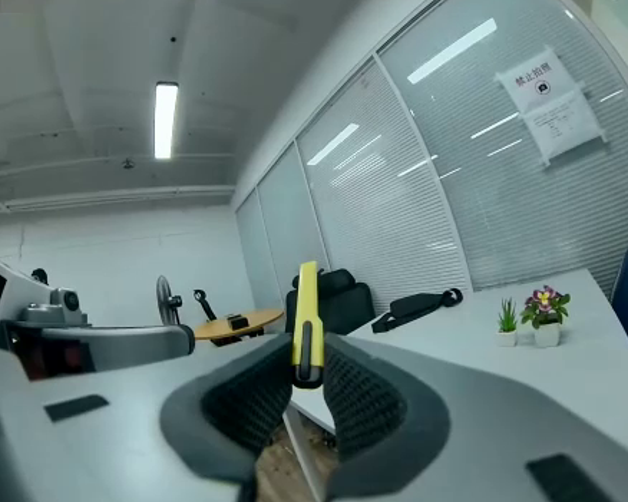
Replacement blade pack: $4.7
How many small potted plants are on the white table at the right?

Two

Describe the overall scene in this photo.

A gripper with dark, textured fingers holds a slim yellow and black object in a white-walled room that looks like an office or lab. White tables, a black chair and a round wooden-topped table are nearby, and a row of glass panels with blinds runs along one side. Long lights shine from the ceiling and reflect in the glass.

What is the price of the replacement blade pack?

$4.7

Can you measure the surface at (426, 346) to the utility knife at (306, 320)?

That's roughly 71.9 centimeters.

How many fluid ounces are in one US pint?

16 fluid ounces

